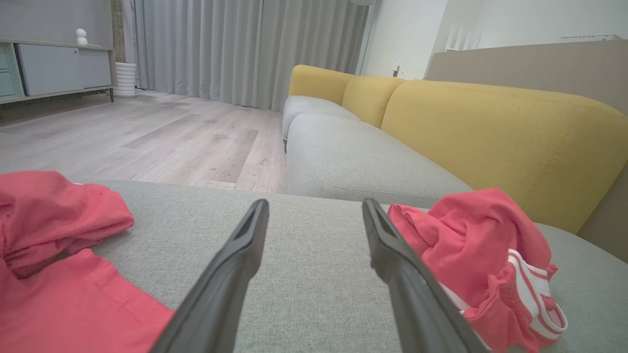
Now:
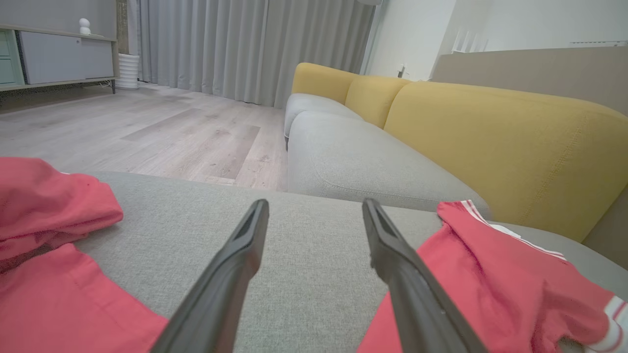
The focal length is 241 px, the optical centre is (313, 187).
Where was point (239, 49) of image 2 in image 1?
[235, 54]
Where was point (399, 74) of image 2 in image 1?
[394, 74]
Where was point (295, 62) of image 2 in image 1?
[291, 64]
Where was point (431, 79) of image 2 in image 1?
[425, 78]
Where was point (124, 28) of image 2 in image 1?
[120, 37]
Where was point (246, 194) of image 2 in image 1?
[247, 197]
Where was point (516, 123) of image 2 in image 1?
[509, 119]
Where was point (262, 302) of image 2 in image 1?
[267, 296]
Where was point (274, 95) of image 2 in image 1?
[272, 98]
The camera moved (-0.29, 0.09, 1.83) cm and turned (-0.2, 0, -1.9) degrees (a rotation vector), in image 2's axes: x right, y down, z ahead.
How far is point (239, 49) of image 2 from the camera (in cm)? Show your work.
Match in image 1: (235, 54)
Lens distortion: small
Without the rotation = (235, 54) rotated by (0.2, 0, 1.9) degrees = (239, 50)
Parallax in y = 50 - 49 = 1 px, too small to triangulate
Depth by eye ≈ 315.2 cm
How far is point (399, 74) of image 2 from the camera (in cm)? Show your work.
Match in image 1: (394, 74)
Lens distortion: small
Without the rotation = (394, 74) rotated by (0.2, 0, 1.9) degrees = (398, 76)
Parallax in y = 76 - 74 = 2 px, too small to triangulate
Depth by eye ≈ 221.1 cm
